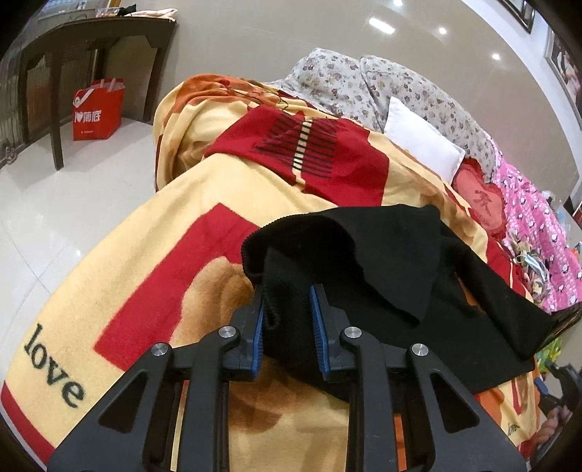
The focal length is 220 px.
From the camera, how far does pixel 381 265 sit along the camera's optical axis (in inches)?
6.75

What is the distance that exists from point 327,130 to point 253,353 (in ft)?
0.945

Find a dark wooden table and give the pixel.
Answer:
(91,40)

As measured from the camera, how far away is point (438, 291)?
194mm

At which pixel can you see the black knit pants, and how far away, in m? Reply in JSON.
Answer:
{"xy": [382, 261], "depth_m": 0.174}

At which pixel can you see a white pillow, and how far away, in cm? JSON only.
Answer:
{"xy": [422, 145], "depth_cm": 67.9}

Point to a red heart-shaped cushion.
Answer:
[480, 200]

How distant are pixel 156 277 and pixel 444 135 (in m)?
1.088

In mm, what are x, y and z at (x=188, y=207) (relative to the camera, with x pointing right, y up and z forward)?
(-81, 25, 169)

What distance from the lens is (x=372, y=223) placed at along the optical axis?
202mm

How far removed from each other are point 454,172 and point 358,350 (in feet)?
3.270

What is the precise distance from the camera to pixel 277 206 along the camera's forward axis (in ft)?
0.695

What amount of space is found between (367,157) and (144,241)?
278 millimetres

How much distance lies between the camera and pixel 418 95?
68.6 centimetres

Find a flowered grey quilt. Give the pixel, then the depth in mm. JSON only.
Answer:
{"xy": [364, 84], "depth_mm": 712}

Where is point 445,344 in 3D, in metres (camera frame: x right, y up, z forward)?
(0.146, -0.100, 0.153)

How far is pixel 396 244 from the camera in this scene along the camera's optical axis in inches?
7.59

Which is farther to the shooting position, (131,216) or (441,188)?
(441,188)

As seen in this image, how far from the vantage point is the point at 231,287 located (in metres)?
0.137

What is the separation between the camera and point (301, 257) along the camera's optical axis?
0.483ft

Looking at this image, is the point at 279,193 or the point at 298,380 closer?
the point at 298,380

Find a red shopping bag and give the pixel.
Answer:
(96, 111)

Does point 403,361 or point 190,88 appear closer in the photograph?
point 403,361
